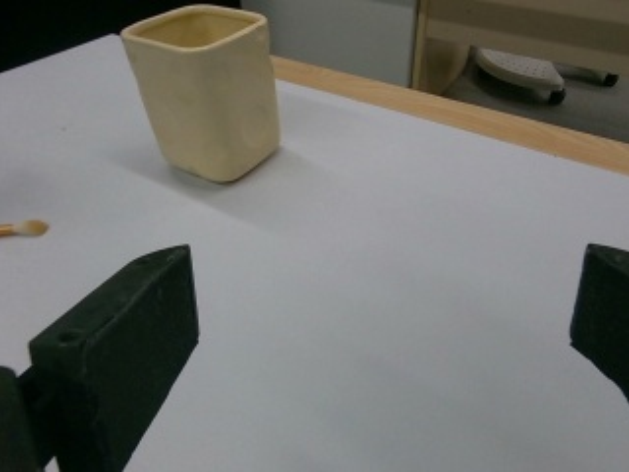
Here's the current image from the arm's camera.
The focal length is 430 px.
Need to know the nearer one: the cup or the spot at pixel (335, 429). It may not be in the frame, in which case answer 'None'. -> the spot at pixel (335, 429)
